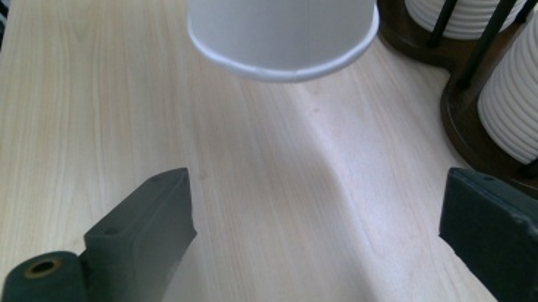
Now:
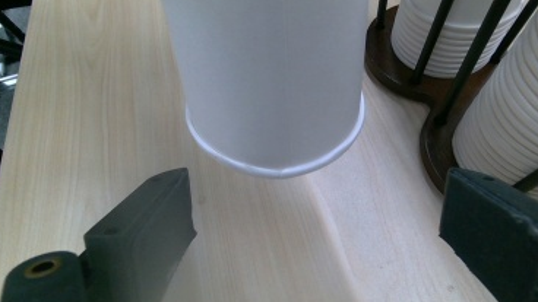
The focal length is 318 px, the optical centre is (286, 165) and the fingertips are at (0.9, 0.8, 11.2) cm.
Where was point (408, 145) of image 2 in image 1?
[427, 112]
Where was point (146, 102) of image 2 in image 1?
[141, 74]
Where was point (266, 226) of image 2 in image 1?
[275, 201]
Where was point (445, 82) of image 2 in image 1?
[467, 44]
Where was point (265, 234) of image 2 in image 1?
[273, 209]
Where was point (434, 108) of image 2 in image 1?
[455, 73]
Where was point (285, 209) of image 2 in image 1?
[295, 182]
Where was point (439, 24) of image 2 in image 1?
out of view
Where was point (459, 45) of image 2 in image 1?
[485, 2]
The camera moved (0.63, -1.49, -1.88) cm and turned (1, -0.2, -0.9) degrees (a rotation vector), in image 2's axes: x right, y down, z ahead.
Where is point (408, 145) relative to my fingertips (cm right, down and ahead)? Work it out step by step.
Match in image 1: (427, 112)
Lens distortion: small
Without the rotation = (427, 112) rotated by (-1, 0.2, 0.9) degrees = (429, 120)
Shift in y = 120 - 145 = -25 px
Pixels from centre = 120 - 165 = -45 px
Depth = (focal length * move down - pixels from centre * move ahead) / shift = (318 * (-1.49) - (-45) * (-1.88)) / (-25) = (-473.82 - 84.6) / (-25) = -558.42 / (-25) = 22.3 cm
Right of the camera = (x - centre x) * depth / focal length = (408 - 286) * 22.3 / 318 = 8.6 cm
Down from the camera = (y - centre y) * depth / focal length = (145 - 165) * 22.3 / 318 = -1.4 cm
Offset = (right, down, depth) - fingertips = (8.6, -1.4, 22.3) - (0.9, 0.8, 11.2) = (7.7, -2.2, 11.1) cm
Between the fingers? no
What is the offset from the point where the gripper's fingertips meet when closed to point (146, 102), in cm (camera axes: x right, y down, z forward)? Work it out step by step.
Match in image 1: (141, 74)
Lens distortion: small
Without the rotation = (141, 74) rotated by (-1, 0.2, 0.9) degrees = (144, 78)
Shift in y = 78 - 102 = -24 px
Pixels from centre = 78 - 165 = -87 px
Depth = (focal length * move down - pixels from centre * move ahead) / shift = (318 * (-1.49) - (-87) * (-1.88)) / (-24) = (-473.82 - 163.56) / (-24) = -637.38 / (-24) = 26.6 cm
Right of the camera = (x - centre x) * depth / focal length = (146 - 286) * 26.6 / 318 = -11.7 cm
Down from the camera = (y - centre y) * depth / focal length = (102 - 165) * 26.6 / 318 = -5.3 cm
Offset = (right, down, depth) - fingertips = (-11.7, -5.3, 26.6) - (0.9, 0.8, 11.2) = (-12.6, -6.1, 15.4) cm
Between the fingers? no
